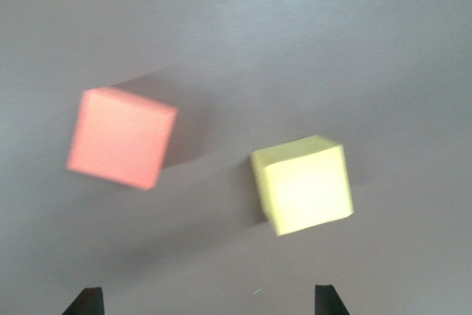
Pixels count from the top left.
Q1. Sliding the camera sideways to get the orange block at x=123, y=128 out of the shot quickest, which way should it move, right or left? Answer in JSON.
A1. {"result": "right"}

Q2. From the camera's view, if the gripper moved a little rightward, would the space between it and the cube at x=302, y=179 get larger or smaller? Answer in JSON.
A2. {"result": "smaller"}

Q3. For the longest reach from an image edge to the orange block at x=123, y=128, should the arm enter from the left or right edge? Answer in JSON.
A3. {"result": "right"}

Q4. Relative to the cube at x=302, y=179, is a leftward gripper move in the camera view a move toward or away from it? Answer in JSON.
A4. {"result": "away from"}

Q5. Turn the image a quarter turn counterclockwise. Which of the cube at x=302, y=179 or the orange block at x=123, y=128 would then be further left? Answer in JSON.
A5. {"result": "the orange block"}

